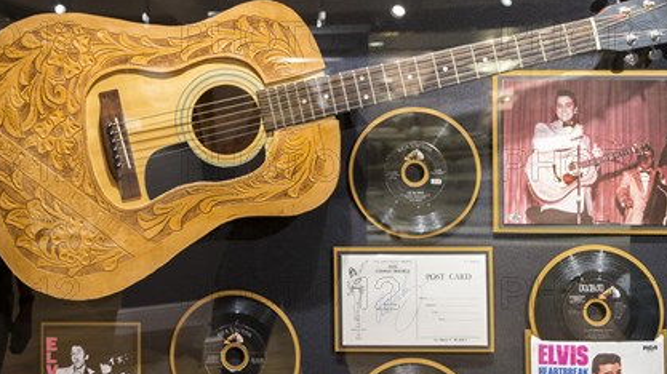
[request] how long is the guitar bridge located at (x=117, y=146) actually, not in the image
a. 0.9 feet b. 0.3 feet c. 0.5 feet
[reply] c. 0.5 feet
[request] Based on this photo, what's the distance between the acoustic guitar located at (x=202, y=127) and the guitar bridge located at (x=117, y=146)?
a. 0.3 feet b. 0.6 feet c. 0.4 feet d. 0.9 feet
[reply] c. 0.4 feet
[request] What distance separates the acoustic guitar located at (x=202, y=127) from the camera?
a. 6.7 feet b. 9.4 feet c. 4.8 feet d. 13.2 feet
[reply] c. 4.8 feet
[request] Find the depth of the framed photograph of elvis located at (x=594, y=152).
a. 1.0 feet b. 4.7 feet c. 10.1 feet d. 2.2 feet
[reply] b. 4.7 feet
